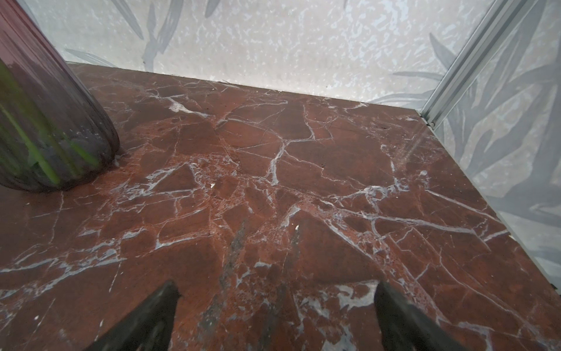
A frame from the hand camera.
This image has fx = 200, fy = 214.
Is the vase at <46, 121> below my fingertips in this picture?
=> no
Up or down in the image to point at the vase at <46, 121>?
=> up
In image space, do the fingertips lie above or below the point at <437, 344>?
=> above
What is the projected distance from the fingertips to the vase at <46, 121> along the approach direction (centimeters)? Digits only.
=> 10.5
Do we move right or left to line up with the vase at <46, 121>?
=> left
